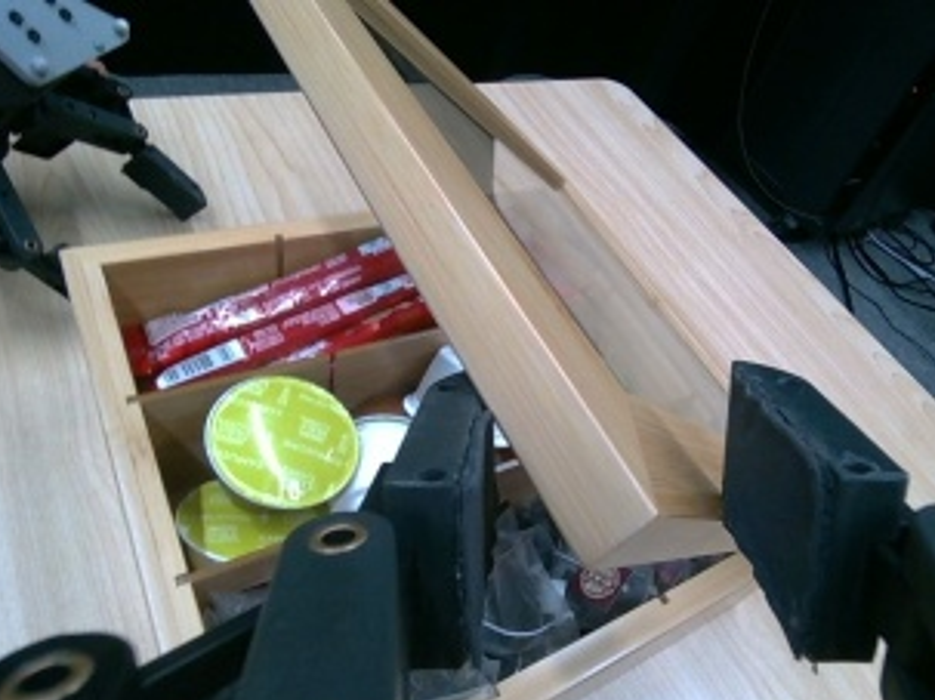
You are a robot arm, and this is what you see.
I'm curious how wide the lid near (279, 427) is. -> approximately 5.1 centimeters
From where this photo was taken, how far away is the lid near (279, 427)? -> approximately 24.0 centimeters
